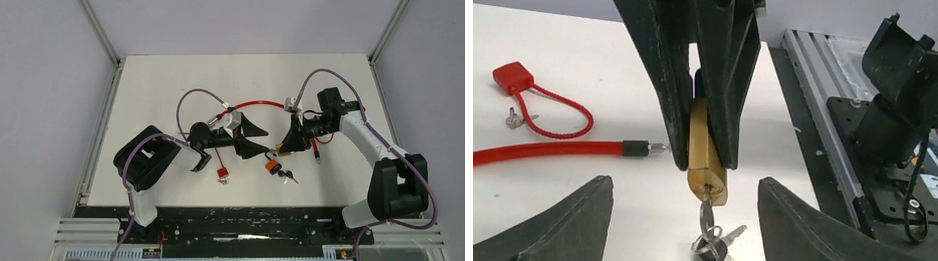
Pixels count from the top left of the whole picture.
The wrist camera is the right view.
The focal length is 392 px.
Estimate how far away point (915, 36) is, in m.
0.344
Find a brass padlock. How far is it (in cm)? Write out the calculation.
Location: (706, 158)
Endpoints: (701, 98), (708, 201)
Size in the image = √((708 − 701)² + (201 − 98)²) = 103 px
Physical size ≈ 4.9 cm
Distance from the camera = focal length × physical size ÷ size in the image = 392 × 4.9 ÷ 103 = 18.6 cm
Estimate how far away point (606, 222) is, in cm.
14.4
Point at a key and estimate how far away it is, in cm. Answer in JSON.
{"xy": [708, 214], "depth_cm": 18.2}
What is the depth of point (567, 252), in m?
0.099
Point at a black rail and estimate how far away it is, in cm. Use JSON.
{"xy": [803, 119], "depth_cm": 51.3}
